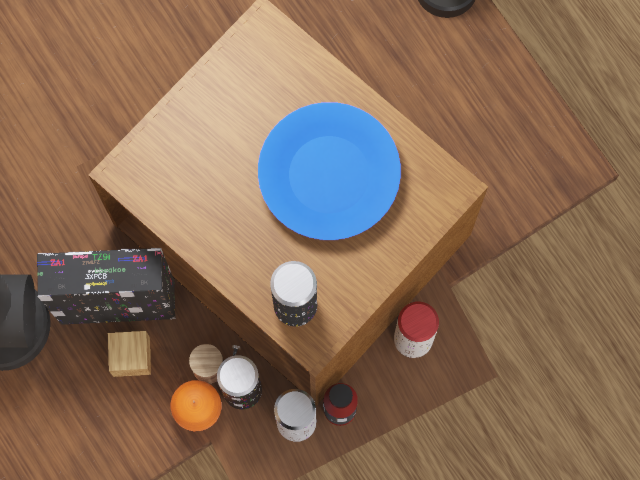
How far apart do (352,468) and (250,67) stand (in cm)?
119.7

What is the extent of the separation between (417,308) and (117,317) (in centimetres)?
41.2

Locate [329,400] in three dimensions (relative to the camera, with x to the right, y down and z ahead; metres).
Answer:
(0.012, 0.206, 2.169)

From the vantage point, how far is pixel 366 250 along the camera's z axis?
206.9cm

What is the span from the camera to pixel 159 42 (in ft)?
7.883

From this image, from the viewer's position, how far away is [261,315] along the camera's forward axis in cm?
205.1

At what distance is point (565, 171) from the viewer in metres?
2.357

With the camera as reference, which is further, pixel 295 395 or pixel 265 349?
pixel 265 349

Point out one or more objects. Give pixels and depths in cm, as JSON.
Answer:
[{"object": "plate", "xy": [329, 171], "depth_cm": 208.9}, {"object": "bottle", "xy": [340, 404], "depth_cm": 214.8}]

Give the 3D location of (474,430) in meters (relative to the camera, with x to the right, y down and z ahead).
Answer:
(0.287, 0.354, 3.141)

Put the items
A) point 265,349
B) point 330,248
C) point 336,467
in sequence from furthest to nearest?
point 336,467, point 265,349, point 330,248

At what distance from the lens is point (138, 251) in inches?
83.89

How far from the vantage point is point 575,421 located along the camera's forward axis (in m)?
3.145

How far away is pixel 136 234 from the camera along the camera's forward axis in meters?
2.328

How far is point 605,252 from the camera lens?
3.219m

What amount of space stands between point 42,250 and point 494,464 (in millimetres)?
1136

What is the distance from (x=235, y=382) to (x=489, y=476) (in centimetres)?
108.5

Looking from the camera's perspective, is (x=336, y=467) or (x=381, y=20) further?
(x=336, y=467)
